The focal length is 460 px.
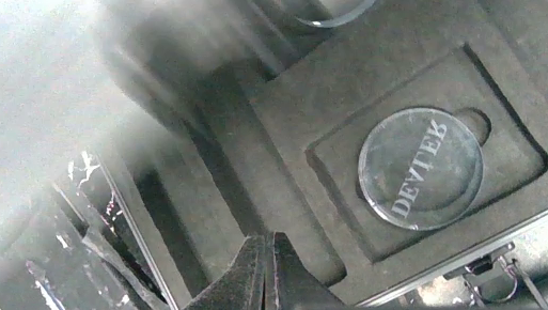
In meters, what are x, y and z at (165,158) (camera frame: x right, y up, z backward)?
(-0.067, -0.002, -0.286)

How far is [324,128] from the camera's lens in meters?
0.236

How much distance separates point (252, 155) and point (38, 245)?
0.241 meters

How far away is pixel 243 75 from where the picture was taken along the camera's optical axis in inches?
10.10

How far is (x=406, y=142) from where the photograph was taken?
21.8cm

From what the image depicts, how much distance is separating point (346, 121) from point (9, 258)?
1.112 feet

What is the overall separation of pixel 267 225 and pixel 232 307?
18.0cm

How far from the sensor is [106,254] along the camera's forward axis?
360 mm

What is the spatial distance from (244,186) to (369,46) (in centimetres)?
10.2

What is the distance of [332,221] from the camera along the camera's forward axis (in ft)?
0.766

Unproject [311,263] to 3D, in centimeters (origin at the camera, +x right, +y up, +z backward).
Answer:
(2.0, -5.9, -25.0)

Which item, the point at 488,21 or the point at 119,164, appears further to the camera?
the point at 119,164

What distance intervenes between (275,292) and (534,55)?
0.181 m

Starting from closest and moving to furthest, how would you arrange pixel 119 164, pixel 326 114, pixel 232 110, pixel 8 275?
1. pixel 326 114
2. pixel 232 110
3. pixel 119 164
4. pixel 8 275

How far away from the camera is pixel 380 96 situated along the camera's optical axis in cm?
22.6

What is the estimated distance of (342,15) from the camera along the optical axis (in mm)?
234

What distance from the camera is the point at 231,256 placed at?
0.268m

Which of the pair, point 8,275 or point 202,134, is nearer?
point 202,134

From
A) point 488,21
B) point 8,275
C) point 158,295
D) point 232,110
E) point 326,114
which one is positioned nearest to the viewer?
point 488,21

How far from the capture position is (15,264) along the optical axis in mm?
401

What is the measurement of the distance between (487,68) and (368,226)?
0.294 ft

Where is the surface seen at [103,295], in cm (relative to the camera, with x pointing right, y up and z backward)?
(-13.8, -11.3, -36.6)

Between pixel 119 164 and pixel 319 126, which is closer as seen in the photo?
pixel 319 126
